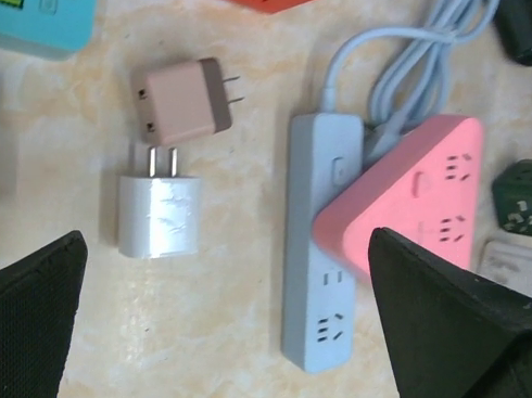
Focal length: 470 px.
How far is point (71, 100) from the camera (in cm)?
24.2
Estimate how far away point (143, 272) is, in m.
0.27
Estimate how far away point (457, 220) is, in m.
0.32
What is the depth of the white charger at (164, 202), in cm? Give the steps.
True span: about 4.2 cm
Edge pixels: (119, 202), (199, 202)
Span in pixels = 199 - 119 = 80 px
Distance = focal length * true span / span in pixels = 470 * 4.2 / 80 = 24.7 cm
